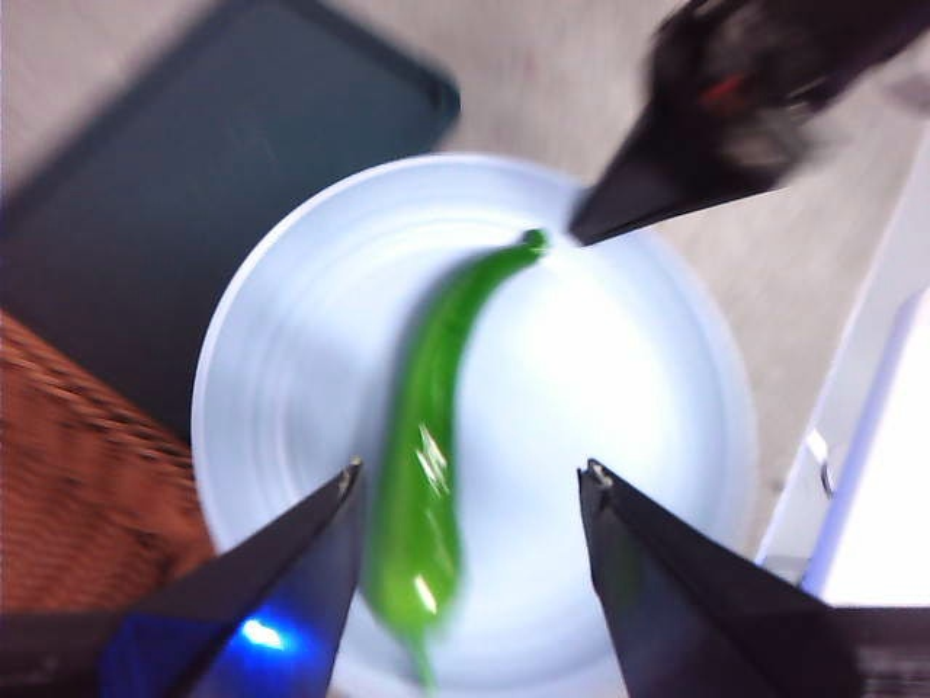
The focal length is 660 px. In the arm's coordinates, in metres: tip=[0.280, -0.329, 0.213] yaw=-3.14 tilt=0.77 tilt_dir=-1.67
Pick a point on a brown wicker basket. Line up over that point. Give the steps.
Brown wicker basket: pixel (102, 522)
Where the gripper would land: (435, 568)
Gap right in the image: about -0.147 m
Gap up in the image: about 0.017 m
Image right, in the arm's axes = (cos(yaw), sin(yaw)) = (cos(-3.14), sin(-3.14)) = (-1.000, -0.002)
Image up, in the arm's axes = (-sin(yaw), cos(yaw)) = (0.002, -1.000)
Move = gap right * image right + gap up * image up = -0.147 * (-1.000, -0.002) + 0.017 * (0.002, -1.000) = (0.147, -0.017) m
Target = tip + move = (0.280, -0.329) + (0.147, -0.017) = (0.427, -0.346) m
Distance to move = sqrt(0.147^2 + (-0.017)^2) = 0.148 m
Already lined up (within 0.02 m)? 0.148 >= 0.02, so no
